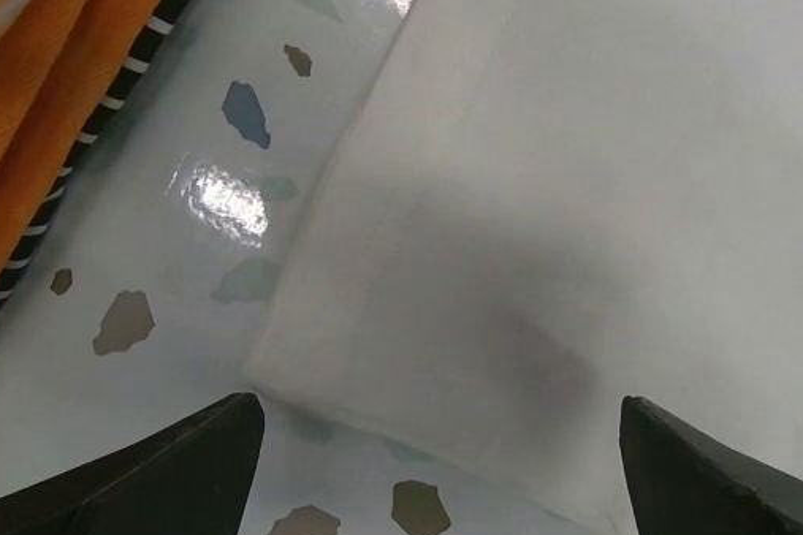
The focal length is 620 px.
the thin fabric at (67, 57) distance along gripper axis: 3.7 cm.
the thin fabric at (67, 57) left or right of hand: Left.
